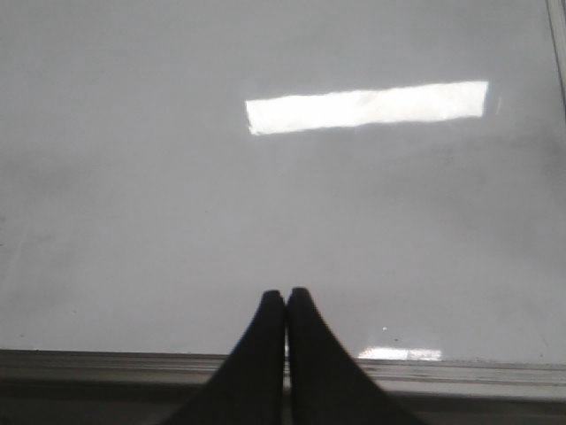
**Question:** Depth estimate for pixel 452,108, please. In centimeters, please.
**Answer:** 29.6

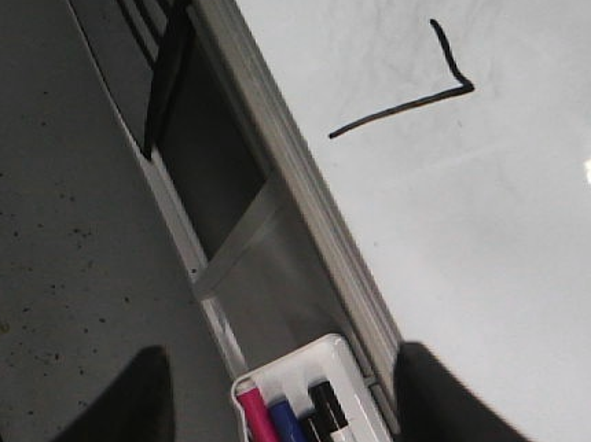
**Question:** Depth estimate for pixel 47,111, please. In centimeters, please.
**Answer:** 118.0

